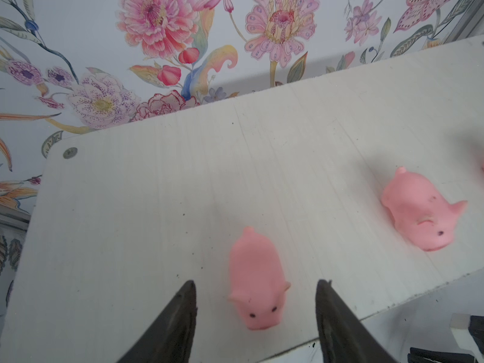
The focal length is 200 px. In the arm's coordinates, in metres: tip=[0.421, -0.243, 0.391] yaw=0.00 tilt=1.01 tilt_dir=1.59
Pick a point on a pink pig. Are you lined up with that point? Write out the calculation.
Pink pig: pixel (254, 260)
Where the gripper would land if lowered straight down: (255, 295)
Error right in the picture ≈ 0.000 m
Error up in the picture ≈ 0.015 m
Picture right, in the arm's axes = (cos(yaw), sin(yaw)) = (cos(0.00), sin(0.00)) = (1.000, 0.000)
Picture up, in the arm's axes = (-sin(yaw), cos(yaw)) = (0.000, 1.000)
Move = error right * picture right + error up * picture up = 0.000 * (1.000, 0.000) + 0.015 * (0.000, 1.000) = (0.000, 0.015) m
New position = tip + move = (0.421, -0.243) + (0.000, 0.015) = (0.421, -0.228) m
Length of the move = sqrt(0.000^2 + 0.015^2) = 0.015 m
Lined up (within 0.02 m)? 0.015 < 0.02, so yes
